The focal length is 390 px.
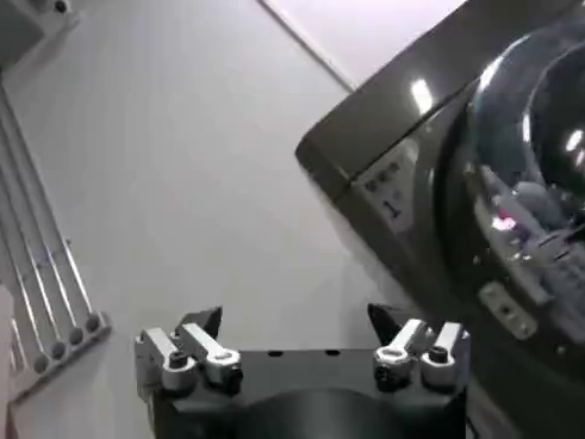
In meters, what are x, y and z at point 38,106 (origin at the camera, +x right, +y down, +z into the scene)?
(-1.389, -0.616, 2.105)

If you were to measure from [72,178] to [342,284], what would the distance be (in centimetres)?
140.7

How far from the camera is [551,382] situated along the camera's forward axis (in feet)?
1.838

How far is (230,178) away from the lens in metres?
1.641

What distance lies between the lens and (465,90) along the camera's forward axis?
0.669m

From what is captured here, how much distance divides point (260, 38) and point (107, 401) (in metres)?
1.679

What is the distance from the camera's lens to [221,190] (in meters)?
1.637

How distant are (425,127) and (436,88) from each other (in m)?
0.073

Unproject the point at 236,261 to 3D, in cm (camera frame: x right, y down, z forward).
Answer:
(-21.9, 16.5, 153.0)

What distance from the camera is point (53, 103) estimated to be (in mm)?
2079

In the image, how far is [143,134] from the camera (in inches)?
72.33

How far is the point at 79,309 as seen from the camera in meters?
1.637

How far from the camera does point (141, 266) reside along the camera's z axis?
163.8cm

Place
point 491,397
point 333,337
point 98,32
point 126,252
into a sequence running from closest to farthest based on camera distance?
point 491,397
point 333,337
point 126,252
point 98,32

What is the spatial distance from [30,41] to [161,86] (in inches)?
42.32

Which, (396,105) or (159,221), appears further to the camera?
(159,221)

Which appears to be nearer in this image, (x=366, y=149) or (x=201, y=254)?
(x=366, y=149)
